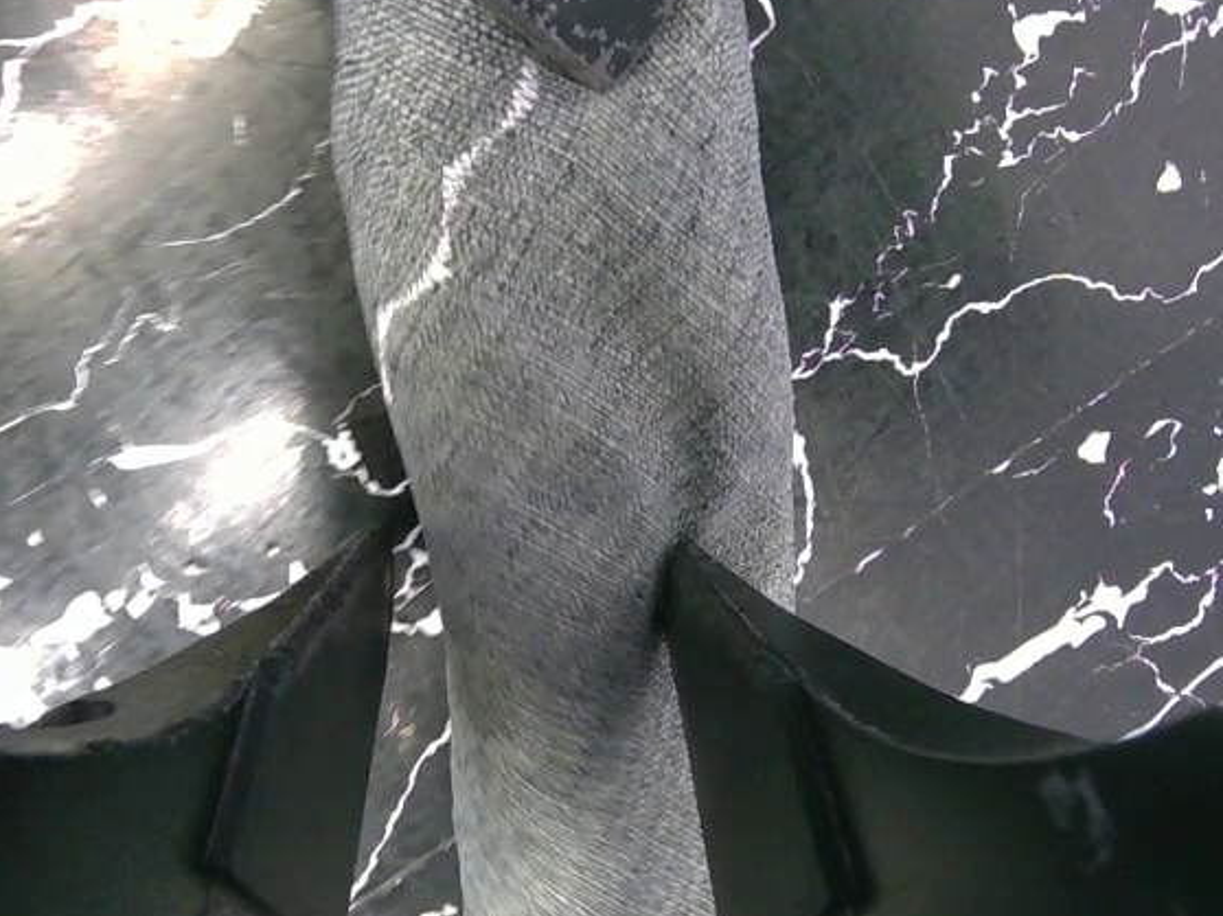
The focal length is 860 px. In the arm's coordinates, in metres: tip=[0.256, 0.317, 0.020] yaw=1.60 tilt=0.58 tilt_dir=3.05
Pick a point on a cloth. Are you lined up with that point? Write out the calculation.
Cloth: at (562, 259)
Spot straight below the gripper: (520, 561)
Error right in the image ≈ 0.006 m
Error up in the image ≈ 0.053 m
Image right, in the arm's axes = (cos(yaw), sin(yaw)) = (cos(1.60), sin(1.60)) = (-0.029, 1.000)
Image up, in the arm's axes = (-sin(yaw), cos(yaw)) = (-1.000, -0.029)
Move = error right · image right + error up · image up = 0.006 · (-0.029, 1.000) + 0.053 · (-1.000, -0.029) = (-0.053, 0.004) m
Goal = tip + move = (0.256, 0.317) + (-0.053, 0.004) = (0.203, 0.321) m
Distance to move = √((-0.053)² + 0.004²) = 0.053 m
Lined up (within 0.02 m)? 0.053 ≥ 0.02, so no
